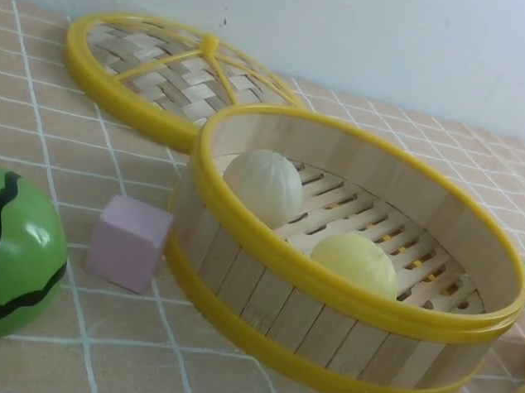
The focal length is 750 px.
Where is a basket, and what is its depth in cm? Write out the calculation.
Position in the image: (382, 351)
Edge pixels: (183, 174), (491, 346)
Span in pixels = √((491 − 183)² + (346 − 174)²) = 353 px
Real span ≈ 19.5 cm
Depth = focal length × real span ÷ span in pixels = 750 × 19.5 ÷ 353 = 41.4 cm
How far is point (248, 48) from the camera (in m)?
0.770
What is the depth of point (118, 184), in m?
0.490
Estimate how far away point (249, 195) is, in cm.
43.7
